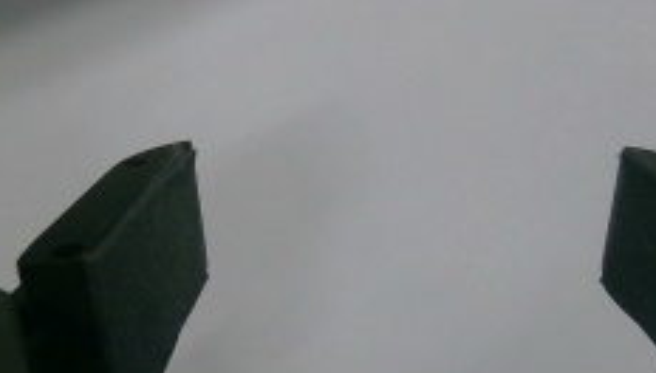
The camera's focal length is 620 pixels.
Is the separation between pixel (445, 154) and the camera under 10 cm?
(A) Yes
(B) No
(B) No
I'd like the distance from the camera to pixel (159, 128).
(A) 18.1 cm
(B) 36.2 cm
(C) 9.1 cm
(A) 18.1 cm
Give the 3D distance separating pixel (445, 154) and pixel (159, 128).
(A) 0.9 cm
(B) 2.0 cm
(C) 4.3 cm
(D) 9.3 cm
(D) 9.3 cm
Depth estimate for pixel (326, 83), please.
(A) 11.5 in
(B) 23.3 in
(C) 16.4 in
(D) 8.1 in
(D) 8.1 in
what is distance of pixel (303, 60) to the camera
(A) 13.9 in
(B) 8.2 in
(B) 8.2 in
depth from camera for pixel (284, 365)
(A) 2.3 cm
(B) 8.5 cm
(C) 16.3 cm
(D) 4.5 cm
(C) 16.3 cm
